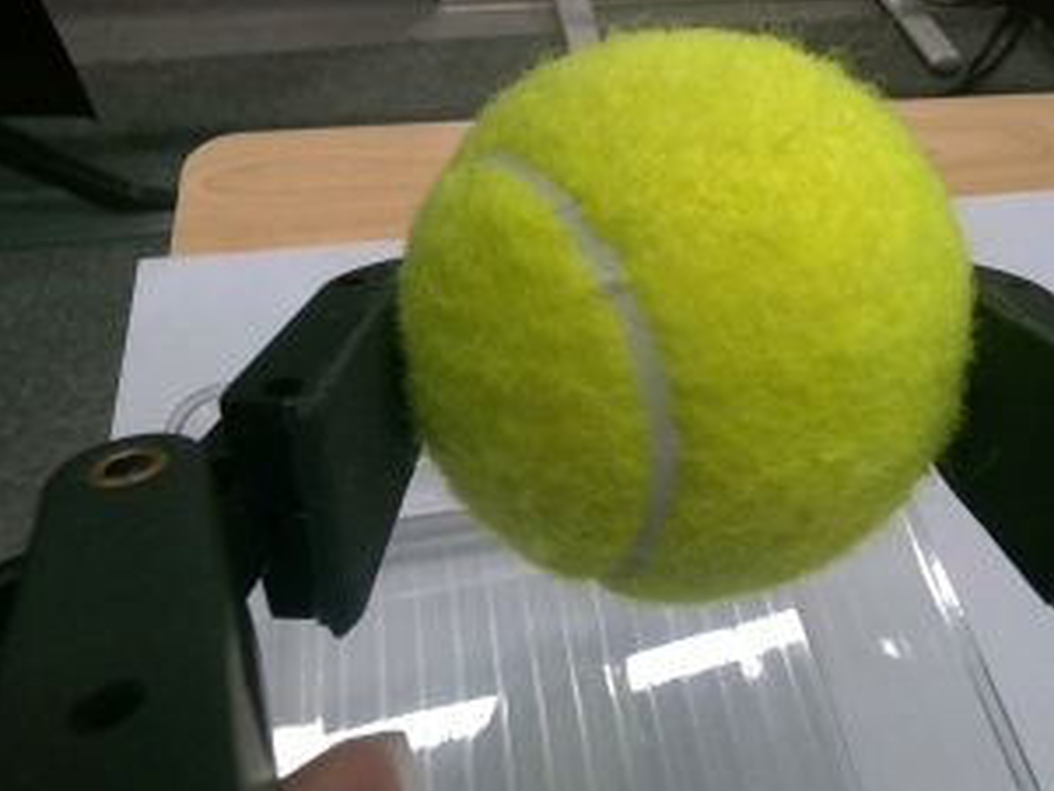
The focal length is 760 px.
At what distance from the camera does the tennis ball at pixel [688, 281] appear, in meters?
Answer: Measured from the camera, the tennis ball at pixel [688, 281] is 0.073 m away.
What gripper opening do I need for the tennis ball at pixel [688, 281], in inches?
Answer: The span of the tennis ball at pixel [688, 281] from edge to edge is 2.6 in.
